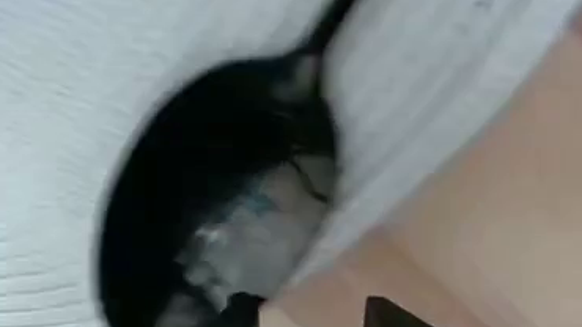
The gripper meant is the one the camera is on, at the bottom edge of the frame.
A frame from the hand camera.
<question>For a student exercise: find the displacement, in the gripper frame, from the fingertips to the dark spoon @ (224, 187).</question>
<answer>Left by 19 millimetres, up by 23 millimetres, forward by 22 millimetres.</answer>
